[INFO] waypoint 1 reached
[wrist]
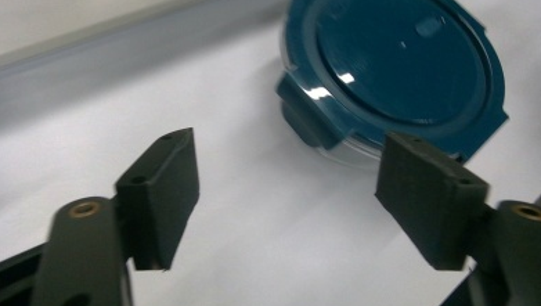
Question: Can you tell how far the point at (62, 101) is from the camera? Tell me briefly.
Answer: Roughly 20.3 cm from the viewpoint.

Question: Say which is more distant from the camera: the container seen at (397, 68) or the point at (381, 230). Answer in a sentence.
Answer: I'd go with the point at (381, 230).

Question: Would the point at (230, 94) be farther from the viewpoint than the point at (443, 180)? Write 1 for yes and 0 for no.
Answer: 1

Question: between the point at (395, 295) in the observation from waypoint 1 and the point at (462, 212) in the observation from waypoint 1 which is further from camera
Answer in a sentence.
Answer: The point at (395, 295) in the observation from waypoint 1, it's more distant.

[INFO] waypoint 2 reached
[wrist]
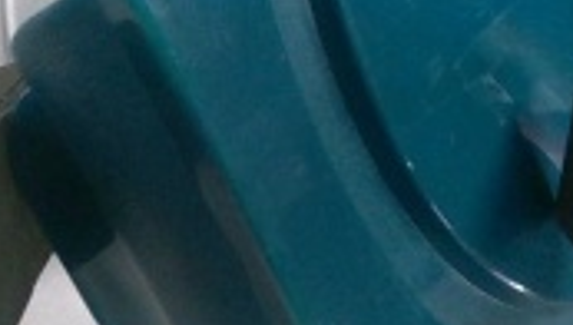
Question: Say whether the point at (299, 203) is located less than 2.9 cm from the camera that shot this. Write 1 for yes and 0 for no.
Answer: 0

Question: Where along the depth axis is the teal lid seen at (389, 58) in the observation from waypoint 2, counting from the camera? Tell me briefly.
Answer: About 7.7 cm.

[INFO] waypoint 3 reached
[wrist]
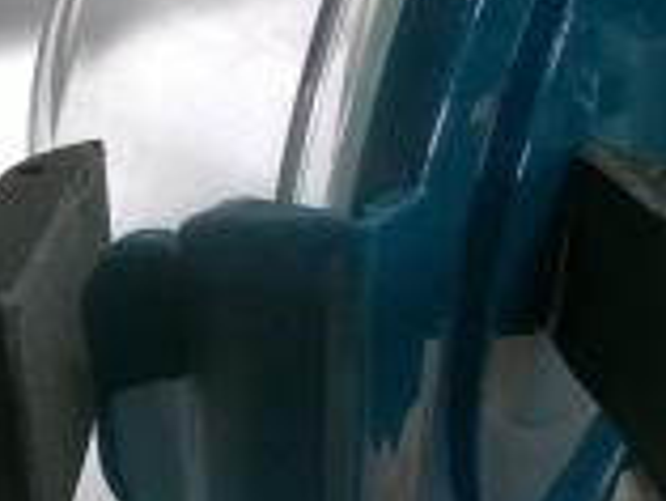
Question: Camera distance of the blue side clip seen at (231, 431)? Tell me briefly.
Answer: Somewhere near 8.9 cm.

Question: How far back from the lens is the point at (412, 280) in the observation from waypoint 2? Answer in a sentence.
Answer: It's roughly 7.5 cm from the lens.

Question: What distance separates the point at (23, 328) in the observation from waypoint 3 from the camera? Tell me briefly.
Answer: 7.6 cm from the camera.

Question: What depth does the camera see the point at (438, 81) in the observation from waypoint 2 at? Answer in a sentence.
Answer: I'd say 8.2 cm.

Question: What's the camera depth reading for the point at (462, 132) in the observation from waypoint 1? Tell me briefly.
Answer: Estimated at 17.3 cm.

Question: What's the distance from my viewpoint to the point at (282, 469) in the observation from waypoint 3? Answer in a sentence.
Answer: That's 8.8 cm.

